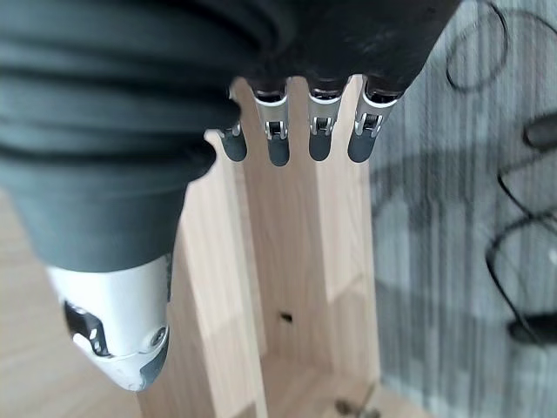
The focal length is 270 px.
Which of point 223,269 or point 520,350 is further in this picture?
point 520,350

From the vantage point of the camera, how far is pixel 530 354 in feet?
1.77

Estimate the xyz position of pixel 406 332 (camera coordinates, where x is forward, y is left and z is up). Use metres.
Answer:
(0.691, -0.356, -0.277)

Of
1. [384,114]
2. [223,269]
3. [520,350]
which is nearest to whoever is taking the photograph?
[384,114]

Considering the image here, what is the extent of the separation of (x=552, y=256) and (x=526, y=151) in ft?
0.65

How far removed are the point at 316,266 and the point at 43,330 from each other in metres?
0.58

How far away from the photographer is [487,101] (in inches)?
20.39

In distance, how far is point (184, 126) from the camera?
0.05 metres

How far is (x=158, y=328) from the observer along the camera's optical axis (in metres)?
0.07

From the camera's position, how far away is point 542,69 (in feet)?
1.51

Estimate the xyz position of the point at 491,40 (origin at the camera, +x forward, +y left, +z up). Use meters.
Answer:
(0.496, -0.416, 0.334)

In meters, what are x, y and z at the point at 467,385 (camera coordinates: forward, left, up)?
(0.626, -0.465, -0.375)

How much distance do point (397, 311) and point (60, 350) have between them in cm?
72.7

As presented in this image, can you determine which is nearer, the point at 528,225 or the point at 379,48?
the point at 379,48

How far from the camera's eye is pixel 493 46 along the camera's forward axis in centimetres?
49.6

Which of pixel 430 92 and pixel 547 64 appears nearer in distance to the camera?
pixel 547 64

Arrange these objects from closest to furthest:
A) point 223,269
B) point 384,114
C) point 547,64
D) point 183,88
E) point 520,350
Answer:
1. point 183,88
2. point 384,114
3. point 223,269
4. point 547,64
5. point 520,350

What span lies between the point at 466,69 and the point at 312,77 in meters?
0.63

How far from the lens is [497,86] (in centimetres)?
50.5

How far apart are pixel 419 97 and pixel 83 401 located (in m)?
0.90

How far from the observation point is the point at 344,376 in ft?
2.42

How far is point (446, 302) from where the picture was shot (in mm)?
625

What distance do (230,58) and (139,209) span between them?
32mm
